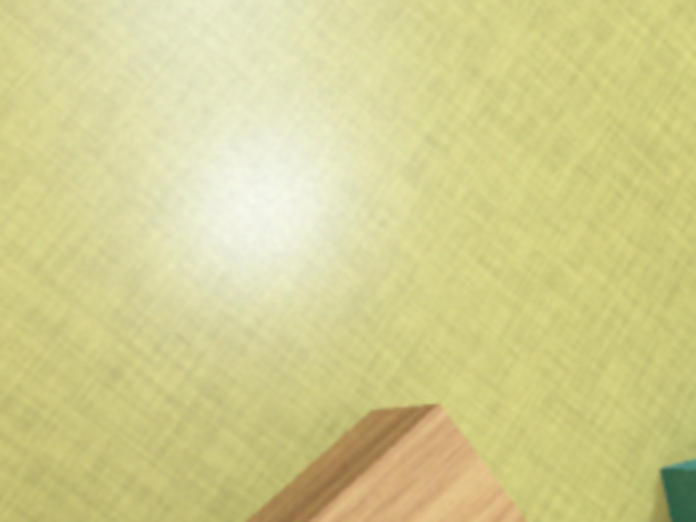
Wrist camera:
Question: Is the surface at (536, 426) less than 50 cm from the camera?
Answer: yes

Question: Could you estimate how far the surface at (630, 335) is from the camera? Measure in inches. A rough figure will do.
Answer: Estimated at 10 in.

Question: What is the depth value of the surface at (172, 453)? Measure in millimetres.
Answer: Looks like 185 mm.

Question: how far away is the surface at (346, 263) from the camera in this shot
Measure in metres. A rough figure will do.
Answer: About 0.22 m from the camera.

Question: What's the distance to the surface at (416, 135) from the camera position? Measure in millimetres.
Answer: 236 mm, roughly.

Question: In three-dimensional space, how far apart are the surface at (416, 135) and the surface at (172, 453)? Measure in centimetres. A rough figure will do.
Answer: They're about 12 cm apart.

